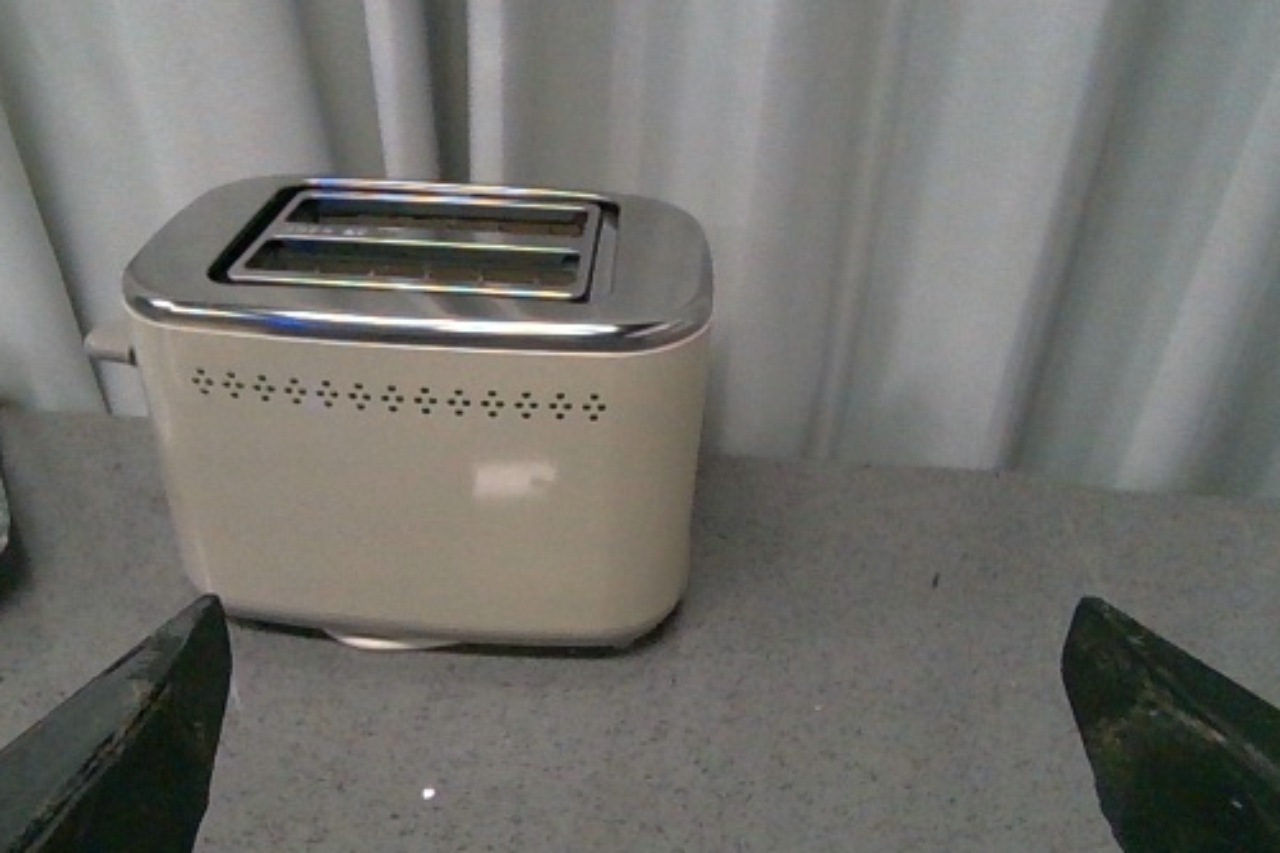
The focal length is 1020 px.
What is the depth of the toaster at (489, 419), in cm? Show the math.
Real span ≈ 23.2 cm
Edges: (148, 397), (699, 433)
Apparent span = √((699 - 148)² + (433 - 397)²) = 552 px
Distance from the camera = focal length · real span / apparent span = 1020 · 23.2 / 552 = 42.9 cm
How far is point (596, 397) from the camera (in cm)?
39.8
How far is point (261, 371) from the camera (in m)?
0.406
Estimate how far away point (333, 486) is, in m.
0.431
